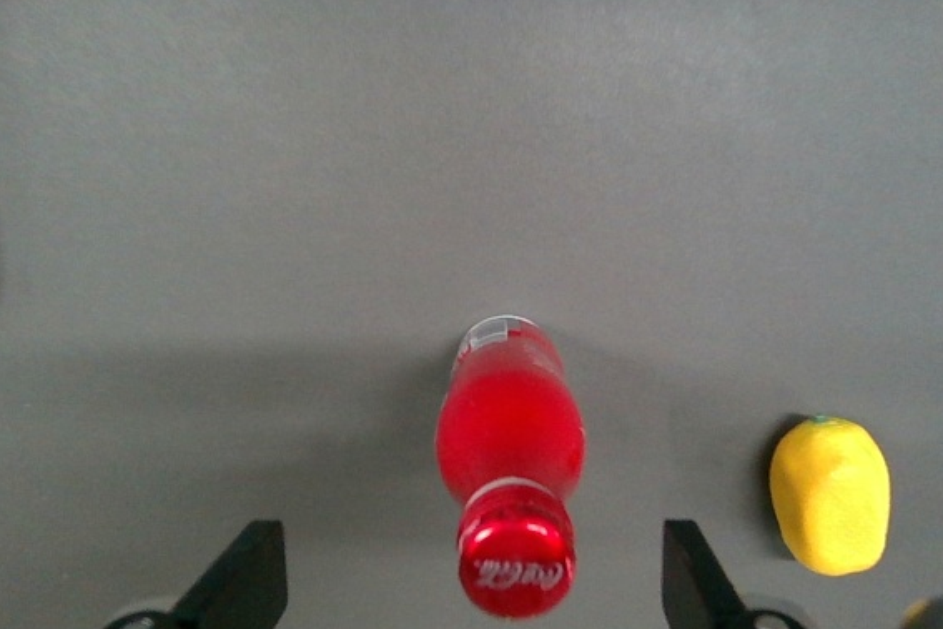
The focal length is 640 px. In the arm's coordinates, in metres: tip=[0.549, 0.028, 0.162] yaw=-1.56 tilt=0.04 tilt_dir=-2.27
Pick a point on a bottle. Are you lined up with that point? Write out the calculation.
Bottle: at (511, 428)
Spot straight below the gripper: (466, 532)
Gap right in the picture ≈ 0.012 m
Gap up in the picture ≈ 0.013 m
Picture right, in the arm's axes = (cos(yaw), sin(yaw)) = (cos(-1.56), sin(-1.56)) = (0.011, -1.000)
Picture up, in the arm's axes = (-sin(yaw), cos(yaw)) = (1.000, 0.011)
Move = gap right · picture right + gap up · picture up = 0.012 · (0.011, -1.000) + 0.013 · (1.000, 0.011) = (0.013, -0.012) m
Goal = tip + move = (0.549, 0.028) + (0.013, -0.012) = (0.562, 0.016) m
Length of the move = √(0.013² + (-0.012)²) = 0.018 m
Lined up (within 0.02 m)? 0.018 < 0.02, so yes
